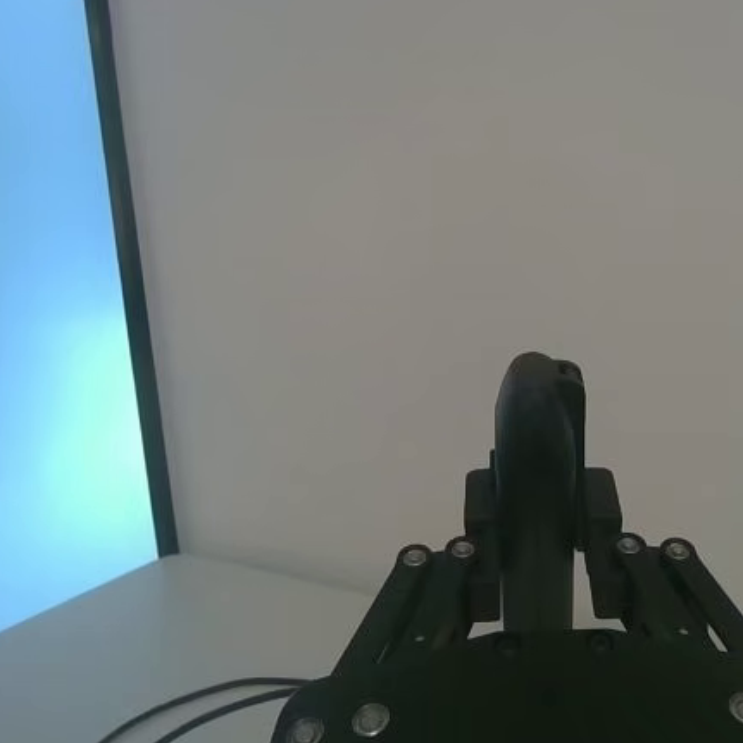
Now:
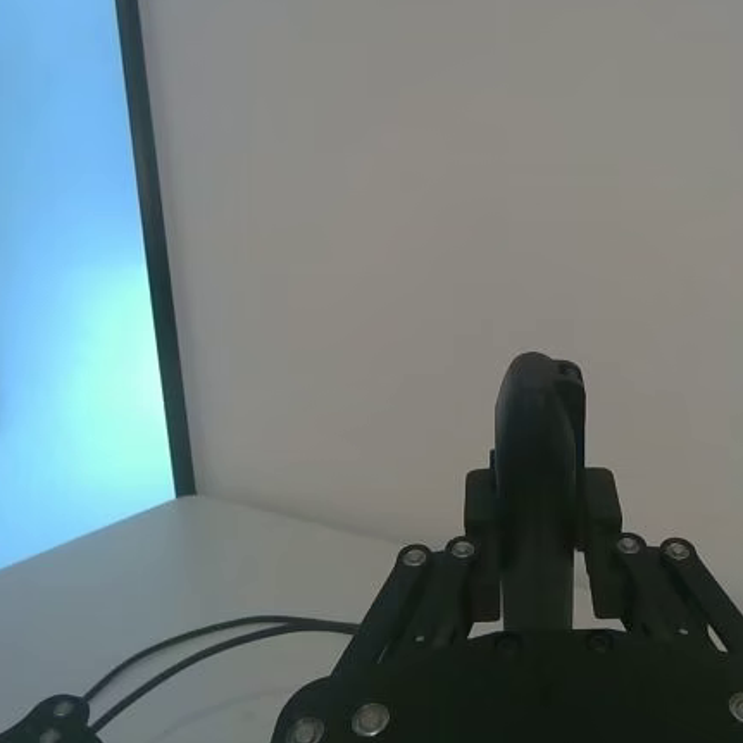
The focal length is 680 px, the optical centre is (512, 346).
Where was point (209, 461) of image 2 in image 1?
[192, 518]
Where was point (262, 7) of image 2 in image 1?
[238, 77]
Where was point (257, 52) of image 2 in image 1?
[233, 120]
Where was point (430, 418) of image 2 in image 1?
[413, 468]
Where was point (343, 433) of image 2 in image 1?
[328, 486]
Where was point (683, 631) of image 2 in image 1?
on the gripper
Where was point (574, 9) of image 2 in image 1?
[538, 78]
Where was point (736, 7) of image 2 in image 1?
[689, 76]
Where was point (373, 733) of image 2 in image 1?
on the gripper
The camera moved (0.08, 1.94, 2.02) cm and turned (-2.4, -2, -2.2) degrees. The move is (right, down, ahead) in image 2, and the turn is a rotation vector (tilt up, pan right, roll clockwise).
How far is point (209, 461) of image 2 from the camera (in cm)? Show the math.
Match in image 1: (192, 518)
Lens distortion: small
Without the rotation = (192, 518) rotated by (2.4, 2, 2.2) degrees = (218, 474)
Shift in y = 474 - 461 = 13 px
Pixels from centre = 474 - 346 = 128 px
Depth = (focal length * move down - pixels from centre * move ahead) / shift = (680 * 1.94 - 128 * 2.02) / 13 = (1319.2 - 258.56) / 13 = 1060.64 / 13 = 81.6 cm
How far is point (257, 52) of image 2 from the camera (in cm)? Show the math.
Match in image 1: (233, 120)
Lens distortion: small
Without the rotation = (233, 120) rotated by (2.4, 2, 2.2) degrees = (266, 81)
Shift in y = 81 - 52 = 29 px
Pixels from centre = 81 - 346 = -265 px
Depth = (focal length * move down - pixels from centre * move ahead) / shift = (680 * 1.94 - (-265) * 2.02) / 29 = (1319.2 - (-535.3)) / 29 = 1854.5 / 29 = 63.9 cm
